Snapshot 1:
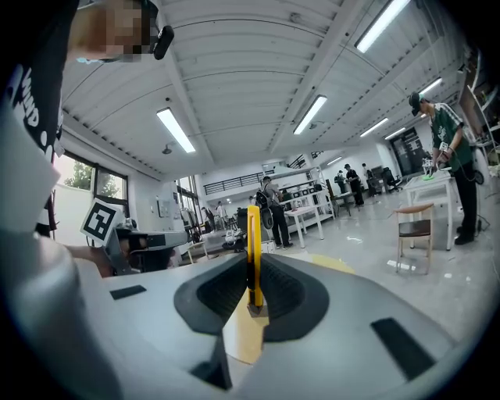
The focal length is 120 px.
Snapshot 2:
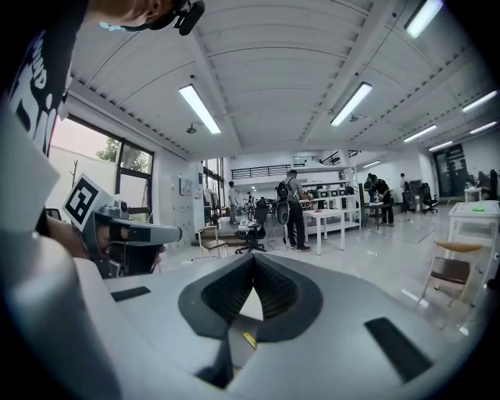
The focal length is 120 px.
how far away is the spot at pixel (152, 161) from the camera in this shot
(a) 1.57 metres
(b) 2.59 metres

b

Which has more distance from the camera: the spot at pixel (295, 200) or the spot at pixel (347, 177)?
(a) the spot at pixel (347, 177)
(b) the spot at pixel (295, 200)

a

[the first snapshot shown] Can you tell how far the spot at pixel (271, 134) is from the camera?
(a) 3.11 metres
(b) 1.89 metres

a

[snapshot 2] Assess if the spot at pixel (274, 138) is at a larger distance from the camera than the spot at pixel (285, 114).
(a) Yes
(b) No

a

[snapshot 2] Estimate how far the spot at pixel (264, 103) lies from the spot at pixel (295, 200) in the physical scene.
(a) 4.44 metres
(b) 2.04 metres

b

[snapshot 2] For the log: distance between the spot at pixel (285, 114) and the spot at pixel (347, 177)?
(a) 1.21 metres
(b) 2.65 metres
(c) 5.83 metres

b

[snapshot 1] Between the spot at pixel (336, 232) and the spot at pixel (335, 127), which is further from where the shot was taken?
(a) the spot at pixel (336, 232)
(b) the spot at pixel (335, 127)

b

